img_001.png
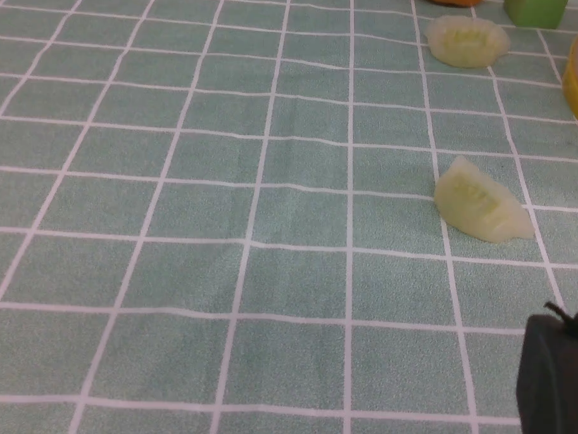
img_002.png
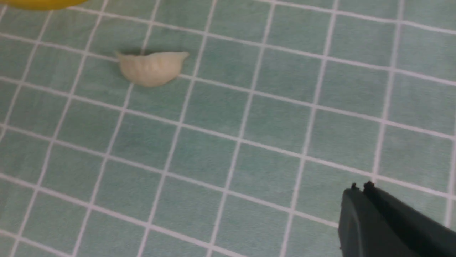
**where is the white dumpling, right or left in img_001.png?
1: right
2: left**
1: right

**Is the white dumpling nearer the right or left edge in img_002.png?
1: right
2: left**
2: left

